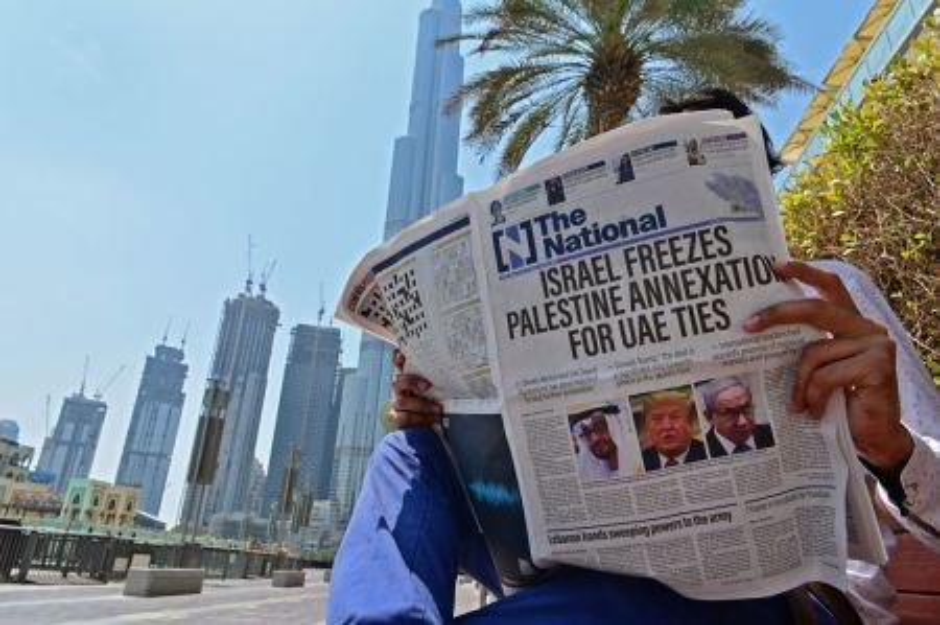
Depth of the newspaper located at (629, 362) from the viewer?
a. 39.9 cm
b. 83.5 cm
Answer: b.
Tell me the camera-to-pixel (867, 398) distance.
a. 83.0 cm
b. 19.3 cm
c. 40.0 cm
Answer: a.
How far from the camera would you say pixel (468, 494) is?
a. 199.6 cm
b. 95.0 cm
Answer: b.
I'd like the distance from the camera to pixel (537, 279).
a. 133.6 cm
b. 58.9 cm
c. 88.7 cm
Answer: c.
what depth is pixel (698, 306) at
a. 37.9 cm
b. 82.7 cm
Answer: b.
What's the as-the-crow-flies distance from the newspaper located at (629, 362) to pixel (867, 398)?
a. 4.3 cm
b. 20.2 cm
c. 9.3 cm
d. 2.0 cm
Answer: b.
